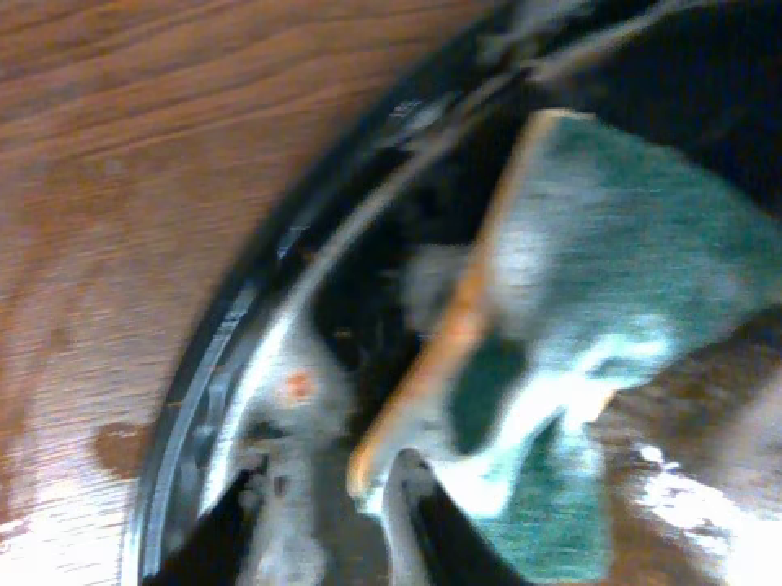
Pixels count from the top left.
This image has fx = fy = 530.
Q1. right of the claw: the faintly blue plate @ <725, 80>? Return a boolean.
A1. True

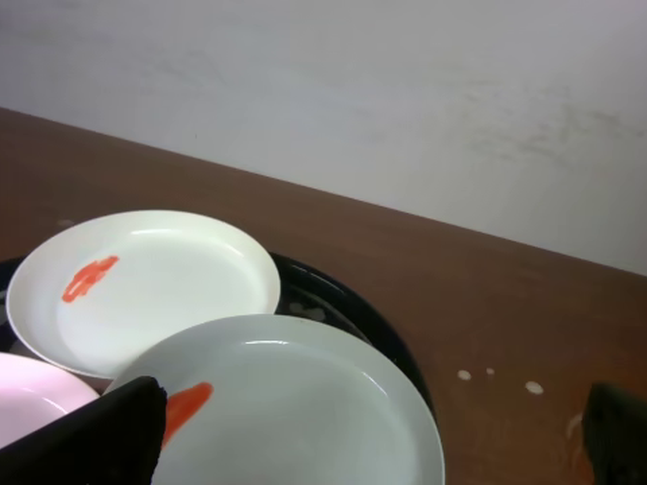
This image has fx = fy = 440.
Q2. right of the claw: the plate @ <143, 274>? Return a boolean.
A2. False

